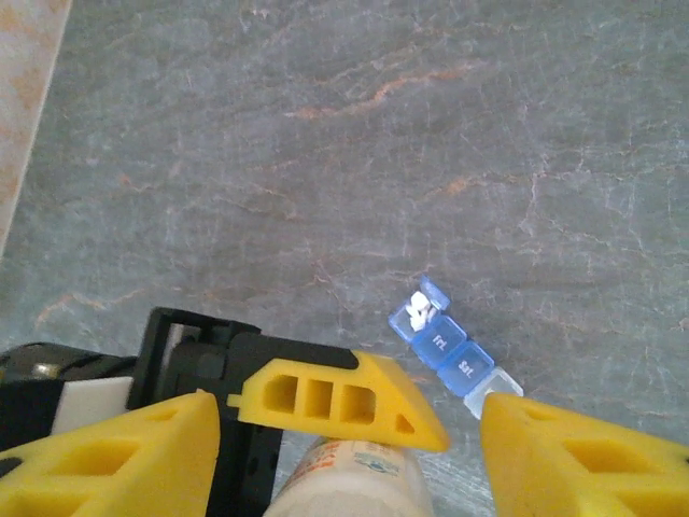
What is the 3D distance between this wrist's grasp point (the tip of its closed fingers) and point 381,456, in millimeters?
28

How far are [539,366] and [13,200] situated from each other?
0.662 meters

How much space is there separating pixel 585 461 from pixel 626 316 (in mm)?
294

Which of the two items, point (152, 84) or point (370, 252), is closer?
point (370, 252)

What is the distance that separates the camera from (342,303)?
15.31 inches

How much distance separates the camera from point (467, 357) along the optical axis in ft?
1.076

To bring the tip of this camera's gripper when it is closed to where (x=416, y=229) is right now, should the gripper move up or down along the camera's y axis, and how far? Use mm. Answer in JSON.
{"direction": "up", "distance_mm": 57}

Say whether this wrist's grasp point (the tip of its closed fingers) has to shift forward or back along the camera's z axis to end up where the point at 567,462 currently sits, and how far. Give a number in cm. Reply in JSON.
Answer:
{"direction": "back", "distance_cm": 3.0}

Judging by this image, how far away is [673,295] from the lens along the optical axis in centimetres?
30.4

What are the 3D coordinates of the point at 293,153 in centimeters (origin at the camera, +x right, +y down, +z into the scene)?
(-5.5, -10.0, 41.6)

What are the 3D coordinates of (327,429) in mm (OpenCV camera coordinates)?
(-6, 51, 123)

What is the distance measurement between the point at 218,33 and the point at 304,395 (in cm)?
45.5

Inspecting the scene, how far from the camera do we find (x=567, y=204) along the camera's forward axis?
0.331 metres

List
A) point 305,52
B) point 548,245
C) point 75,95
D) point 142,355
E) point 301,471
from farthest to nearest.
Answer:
point 75,95, point 305,52, point 548,245, point 142,355, point 301,471

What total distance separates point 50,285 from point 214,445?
21.64 inches

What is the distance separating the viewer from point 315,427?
123mm

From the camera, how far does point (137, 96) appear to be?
19.31 inches

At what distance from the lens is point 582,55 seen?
33.3 cm

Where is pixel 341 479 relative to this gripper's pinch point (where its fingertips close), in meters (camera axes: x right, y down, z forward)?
(-0.002, 0.017, 0.003)

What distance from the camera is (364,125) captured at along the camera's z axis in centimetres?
39.3

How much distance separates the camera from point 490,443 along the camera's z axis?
8.9 centimetres

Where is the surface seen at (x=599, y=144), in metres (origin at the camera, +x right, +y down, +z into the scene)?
(0.196, -0.086, 0.326)

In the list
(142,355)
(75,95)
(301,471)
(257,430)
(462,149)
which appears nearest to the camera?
(301,471)

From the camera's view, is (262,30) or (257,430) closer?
(257,430)

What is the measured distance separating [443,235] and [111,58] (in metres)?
0.456

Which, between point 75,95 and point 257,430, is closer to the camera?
point 257,430

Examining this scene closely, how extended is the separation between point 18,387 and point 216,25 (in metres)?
0.469
